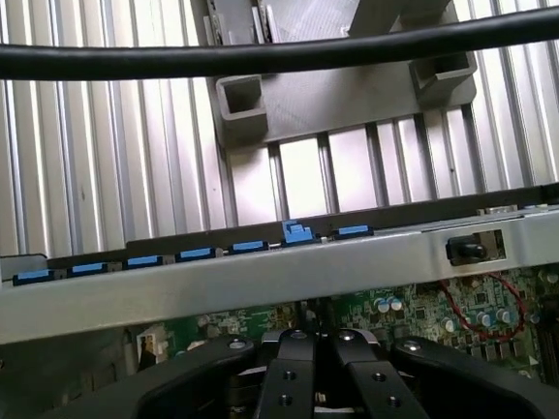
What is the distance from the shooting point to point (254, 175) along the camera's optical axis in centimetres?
29.6

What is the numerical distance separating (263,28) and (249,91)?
4.8cm

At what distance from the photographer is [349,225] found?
27.8cm

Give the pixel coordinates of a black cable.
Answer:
[285, 50]

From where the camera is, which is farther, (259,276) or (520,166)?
(520,166)

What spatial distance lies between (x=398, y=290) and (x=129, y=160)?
8.84 inches

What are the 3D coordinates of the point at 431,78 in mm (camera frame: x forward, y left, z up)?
(269, -108, 93)

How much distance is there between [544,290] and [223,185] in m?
0.250

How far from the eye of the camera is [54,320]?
11.9 cm

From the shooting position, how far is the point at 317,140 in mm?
300

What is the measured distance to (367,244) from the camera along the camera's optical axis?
122mm

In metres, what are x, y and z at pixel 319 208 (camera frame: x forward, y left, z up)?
(0.295, -0.031, 0.001)

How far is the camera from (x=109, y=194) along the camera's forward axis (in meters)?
0.293

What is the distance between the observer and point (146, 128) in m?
0.298

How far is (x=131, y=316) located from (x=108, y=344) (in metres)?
0.129

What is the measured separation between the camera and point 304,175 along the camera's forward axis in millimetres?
297

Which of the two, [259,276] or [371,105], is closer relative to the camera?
[259,276]
